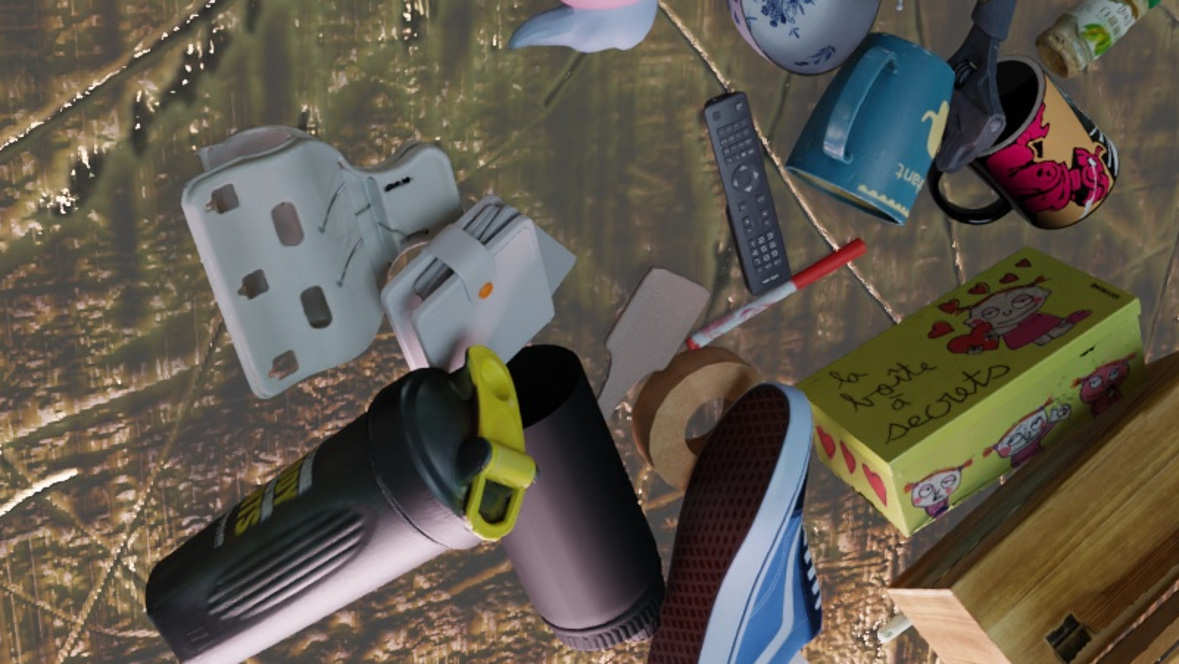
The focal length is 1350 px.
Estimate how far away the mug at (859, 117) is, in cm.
84.5
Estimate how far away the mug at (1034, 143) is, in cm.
93.3
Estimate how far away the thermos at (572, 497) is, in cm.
83.0
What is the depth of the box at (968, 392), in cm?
94.3
